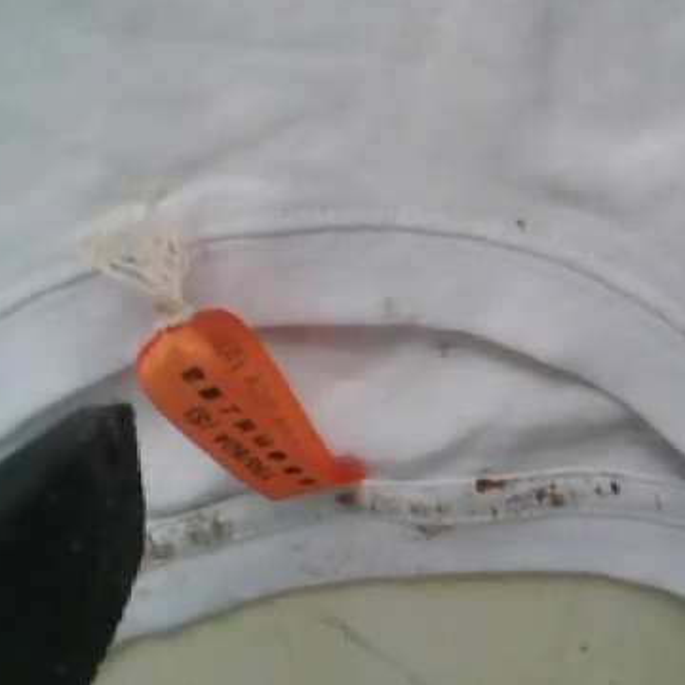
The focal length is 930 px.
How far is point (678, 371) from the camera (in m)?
0.172
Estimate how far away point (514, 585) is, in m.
0.191
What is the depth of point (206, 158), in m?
0.158
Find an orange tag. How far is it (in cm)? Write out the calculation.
Location: (210, 371)
Edge pixels: (206, 450), (286, 385)
Span in the image = √((286 - 206)² + (450 - 385)²) = 103 px
True span ≈ 1.7 cm
Distance = focal length × true span / span in the image = 930 × 1.7 / 103 = 15.3 cm
